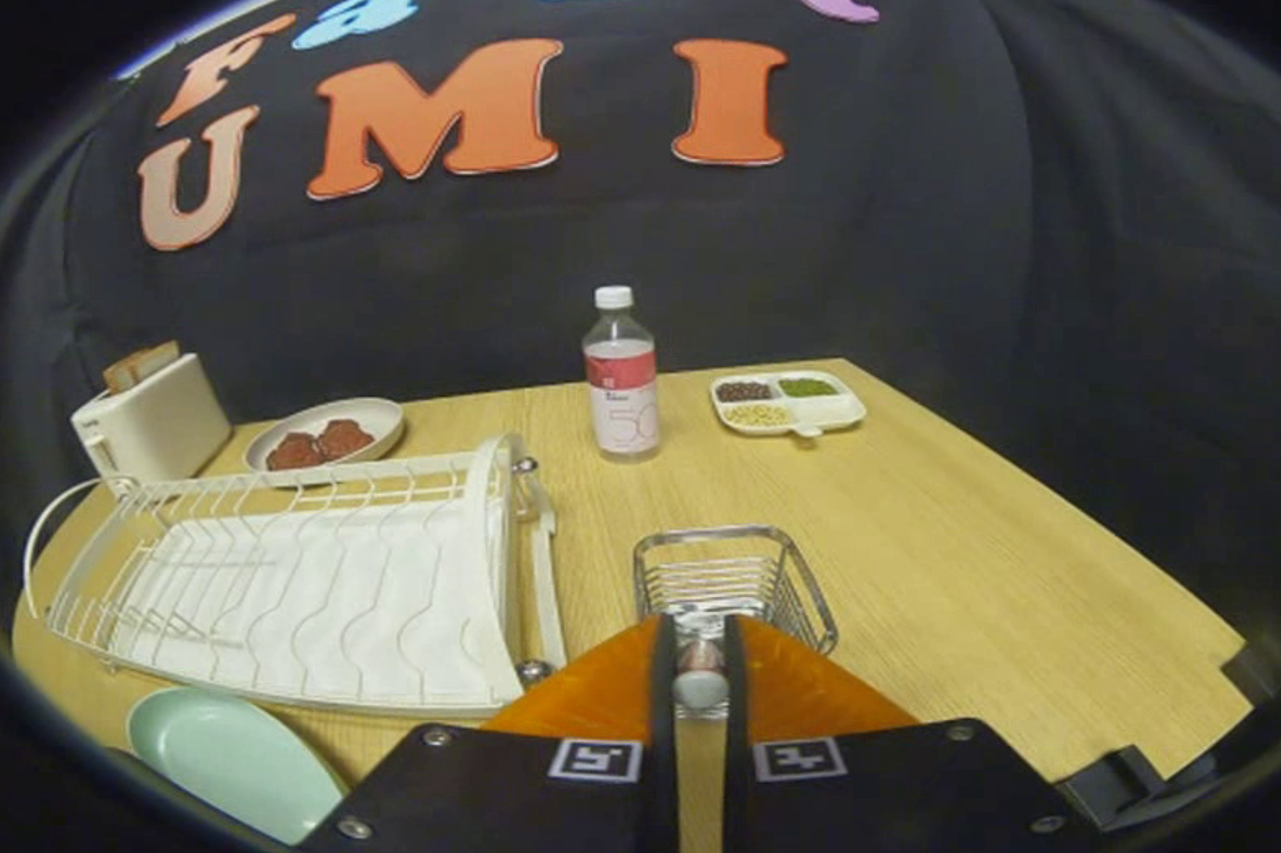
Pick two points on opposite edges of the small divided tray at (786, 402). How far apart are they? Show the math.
Real size ≈ 16.4 cm
Edge pixels: (712, 403), (863, 403)
Apparent size = 863 − 712 = 151 px
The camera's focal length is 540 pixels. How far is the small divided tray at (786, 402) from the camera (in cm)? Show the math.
Depth = focal length × real size / apparent size = 540 × 16.4 / 151 = 58.6 cm
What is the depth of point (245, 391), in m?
0.624
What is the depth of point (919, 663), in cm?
26.5
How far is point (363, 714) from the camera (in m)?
0.223
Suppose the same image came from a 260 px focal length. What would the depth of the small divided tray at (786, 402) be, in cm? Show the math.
Depth = focal length × real size / apparent size = 260 × 16.4 / 151 = 28.2 cm
